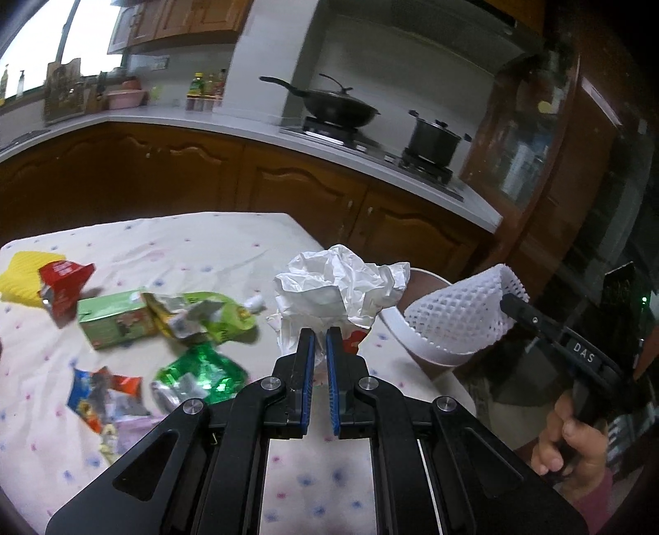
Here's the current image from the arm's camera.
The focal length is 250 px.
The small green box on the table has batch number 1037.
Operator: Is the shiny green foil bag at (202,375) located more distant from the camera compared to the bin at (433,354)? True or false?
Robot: false
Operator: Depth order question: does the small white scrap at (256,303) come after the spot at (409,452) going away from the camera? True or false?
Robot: true
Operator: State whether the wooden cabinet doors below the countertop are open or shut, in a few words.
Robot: They are shut.
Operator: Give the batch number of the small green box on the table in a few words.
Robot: Batch number 1037
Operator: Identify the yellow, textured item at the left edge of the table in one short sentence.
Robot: It is a piece of yellow foam netting.
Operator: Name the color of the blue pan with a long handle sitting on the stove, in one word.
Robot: Black
